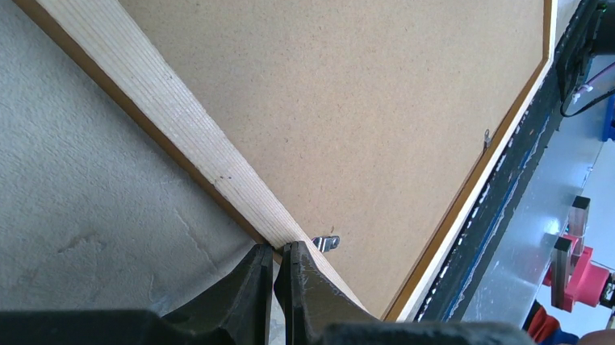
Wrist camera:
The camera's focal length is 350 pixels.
Along the gripper's forward direction, how far do the fingertips have left to the board at (353, 91)? (in millimetres) Roughly is fine.
=> 67
Looking at this frame, should the TCP go left to align with the board at (353, 91)?
=> No.
